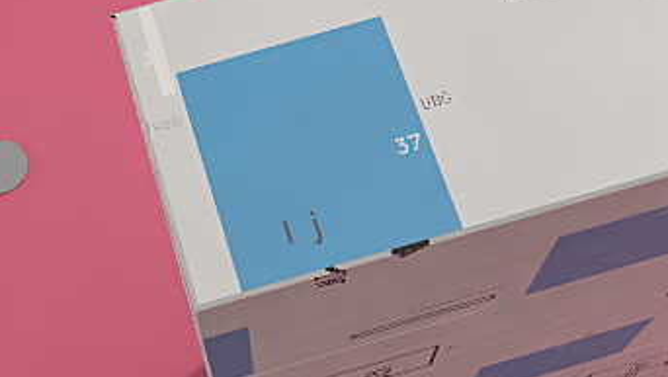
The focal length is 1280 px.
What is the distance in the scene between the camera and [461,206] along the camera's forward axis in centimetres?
21.3

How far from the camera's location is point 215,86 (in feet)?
0.720

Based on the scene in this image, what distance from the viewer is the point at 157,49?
0.222 m

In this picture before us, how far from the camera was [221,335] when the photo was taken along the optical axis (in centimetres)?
22.4

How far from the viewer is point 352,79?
0.221m

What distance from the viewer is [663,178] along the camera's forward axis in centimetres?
21.7
